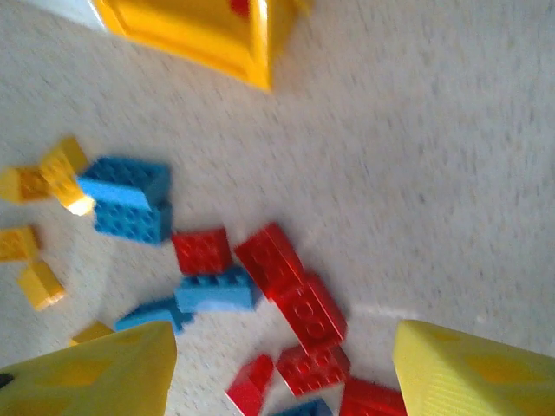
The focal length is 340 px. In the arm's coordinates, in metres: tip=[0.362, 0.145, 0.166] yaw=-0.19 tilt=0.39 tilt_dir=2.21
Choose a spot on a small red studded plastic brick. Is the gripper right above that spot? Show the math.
Small red studded plastic brick: pixel (313, 314)
Where the gripper would land: (346, 217)
Gap right in the picture ≈ -0.020 m
Gap up in the picture ≈ -0.067 m
Picture right, in the arm's axes = (cos(yaw), sin(yaw)) = (cos(-0.19), sin(-0.19)) = (0.982, -0.189)
Picture up, in the arm's axes = (-sin(yaw), cos(yaw)) = (0.189, 0.982)
Move = gap right · picture right + gap up · picture up = -0.020 · (0.982, -0.189) + (-0.067) · (0.189, 0.982) = (-0.032, -0.062) m
Goal = tip + move = (0.362, 0.145) + (-0.032, -0.062) = (0.330, 0.083) m
Distance to move = √((-0.032)² + (-0.062)²) = 0.070 m
Lined up (within 0.02 m)? 0.070 ≥ 0.02, so no
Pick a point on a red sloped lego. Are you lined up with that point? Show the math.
Red sloped lego: pixel (307, 373)
Where the gripper would land: (346, 217)
Gap right in the picture ≈ -0.024 m
Gap up in the picture ≈ -0.117 m
Picture right, in the arm's axes = (cos(yaw), sin(yaw)) = (cos(-0.19), sin(-0.19)) = (0.982, -0.189)
Picture up, in the arm's axes = (-sin(yaw), cos(yaw)) = (0.189, 0.982)
Move = gap right · picture right + gap up · picture up = -0.024 · (0.982, -0.189) + (-0.117) · (0.189, 0.982) = (-0.046, -0.110) m
Goal = tip + move = (0.362, 0.145) + (-0.046, -0.110) = (0.316, 0.035) m
Distance to move = √((-0.046)² + (-0.110)²) = 0.119 m
Lined up (within 0.02 m)? 0.119 ≥ 0.02, so no
